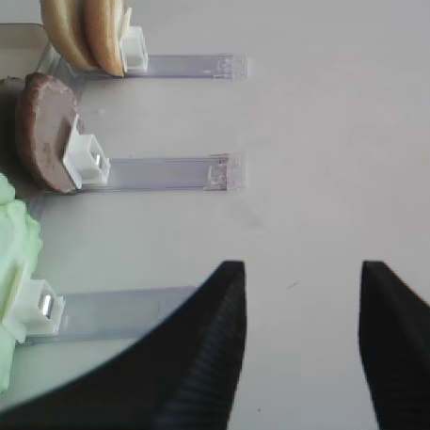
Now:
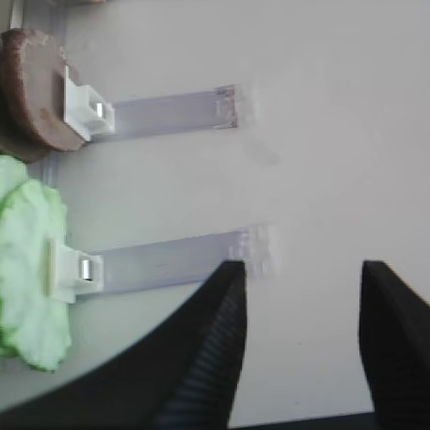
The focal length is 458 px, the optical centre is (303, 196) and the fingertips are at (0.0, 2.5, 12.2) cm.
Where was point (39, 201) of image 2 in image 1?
[20, 223]
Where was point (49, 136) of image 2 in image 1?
[45, 169]
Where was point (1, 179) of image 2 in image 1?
out of view
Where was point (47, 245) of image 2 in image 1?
[14, 270]
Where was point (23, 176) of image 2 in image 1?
[11, 198]
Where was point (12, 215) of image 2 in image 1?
out of view
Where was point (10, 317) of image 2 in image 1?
out of view
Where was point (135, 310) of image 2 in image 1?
[85, 359]
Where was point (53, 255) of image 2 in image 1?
[17, 282]
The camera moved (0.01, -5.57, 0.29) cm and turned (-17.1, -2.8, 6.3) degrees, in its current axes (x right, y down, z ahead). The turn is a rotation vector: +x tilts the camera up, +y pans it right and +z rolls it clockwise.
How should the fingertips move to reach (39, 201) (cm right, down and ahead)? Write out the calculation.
Same point in image 1: (20, 223)
Lens distortion: small
Corrected for the turn = (20, 223) rotated by (17.1, 2.8, -6.3) degrees = (43, 116)
Parallax in y = 116 − 201 = -85 px
Pixels from centre = 116 − 196 = -80 px
Depth = (focal length × move down − pixels from centre × move ahead) ÷ parallax = (458 × (-5.57) − (-80) × 0.29) ÷ (-85) = (-2551.06 − (-23.2)) ÷ (-85) = -2527.86 ÷ (-85) = 29.7 cm
Right of the camera ≈ -16.9 cm
Down from the camera ≈ 0.4 cm
From the fingertips = (right, down, depth) − fingertips = (-16.9, 0.4, 29.7) − (0.0, 2.5, 12.2) = (-16.9, -2.1, 17.5) cm
Is that point where the fingertips would close? no
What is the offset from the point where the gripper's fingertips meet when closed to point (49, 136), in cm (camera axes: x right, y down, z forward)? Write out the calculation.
Same point in image 1: (45, 169)
Lens distortion: small
Corrected for the turn = (45, 169) rotated by (17.1, 2.8, -6.3) degrees = (52, 57)
Parallax in y = 57 − 136 = -79 px
Pixels from centre = 57 − 196 = -139 px
Depth = (focal length × move down − pixels from centre × move ahead) ÷ parallax = (458 × (-5.57) − (-139) × 0.29) ÷ (-79) = (-2551.06 − (-40.31)) ÷ (-79) = -2510.75 ÷ (-79) = 31.8 cm
Right of the camera ≈ -17.5 cm
Down from the camera ≈ -4.1 cm
From the fingertips = (right, down, depth) − fingertips = (-17.5, -4.1, 31.8) − (0.0, 2.5, 12.2) = (-17.5, -6.6, 19.6) cm
Is that point where the fingertips would close? no
